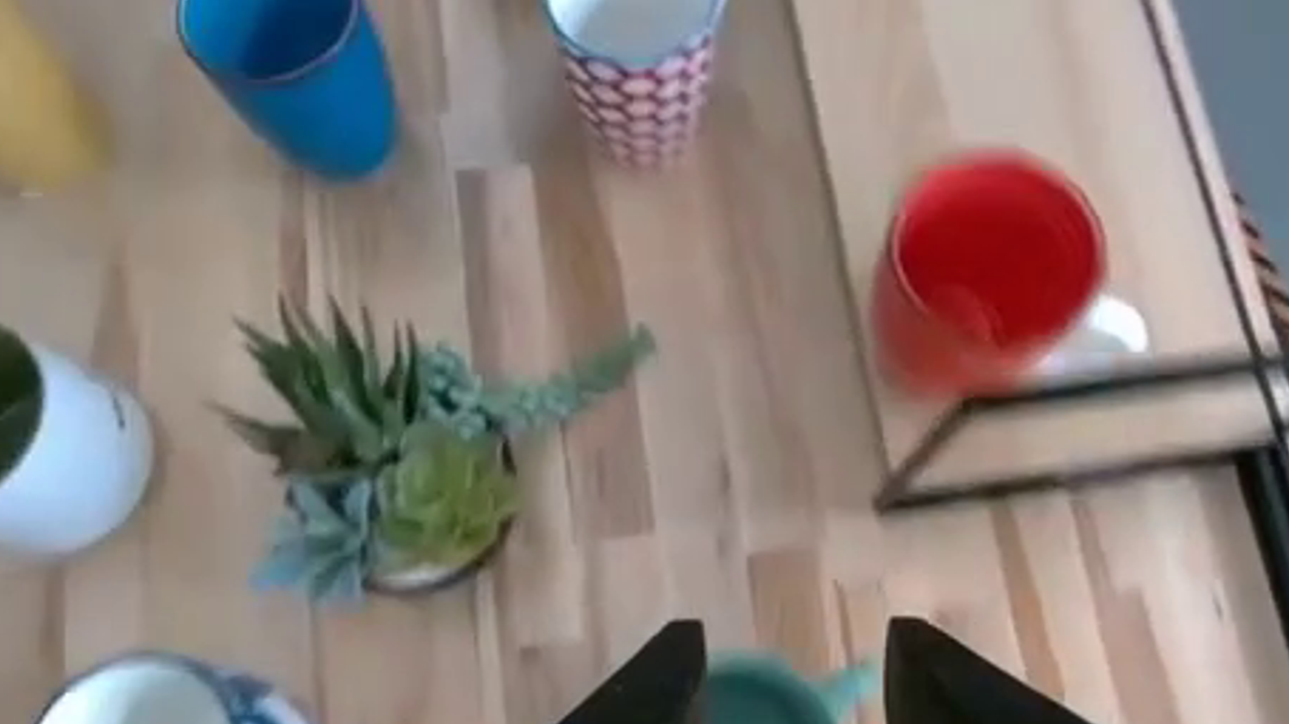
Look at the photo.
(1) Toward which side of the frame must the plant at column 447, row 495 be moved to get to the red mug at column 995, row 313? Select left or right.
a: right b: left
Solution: a
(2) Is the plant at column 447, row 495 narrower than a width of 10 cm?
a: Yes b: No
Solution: a
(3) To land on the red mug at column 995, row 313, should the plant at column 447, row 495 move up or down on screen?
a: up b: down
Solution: a
